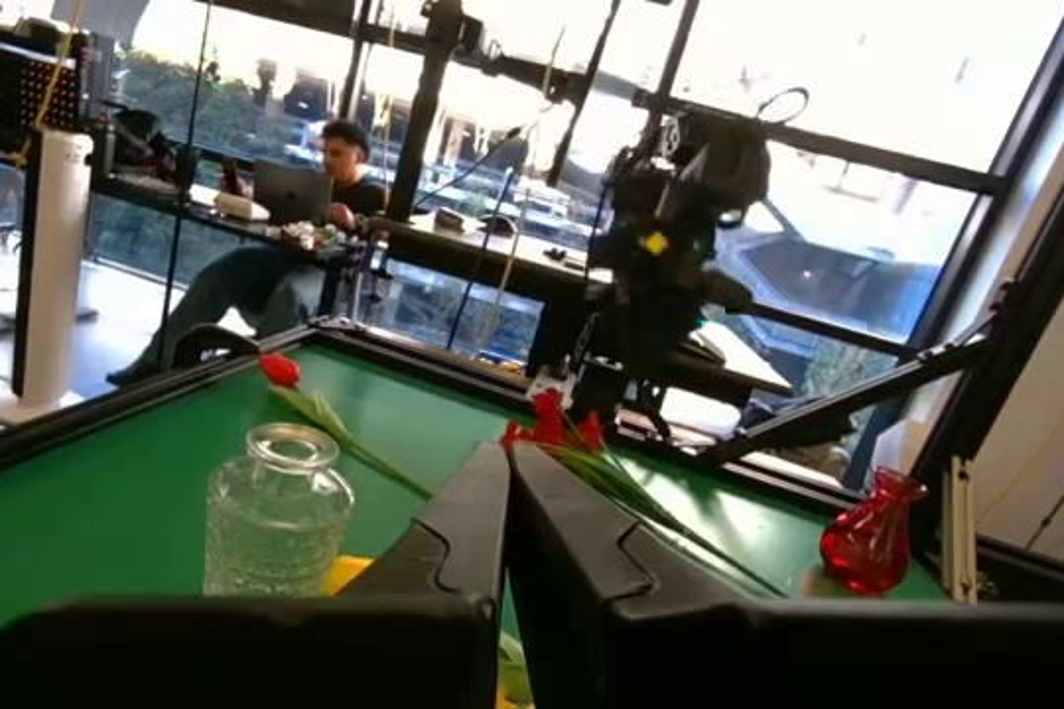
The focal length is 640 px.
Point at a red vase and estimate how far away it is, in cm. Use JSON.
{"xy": [864, 544], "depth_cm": 57.9}
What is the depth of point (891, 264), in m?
3.11
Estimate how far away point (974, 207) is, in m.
2.96
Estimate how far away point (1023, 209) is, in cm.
270.8
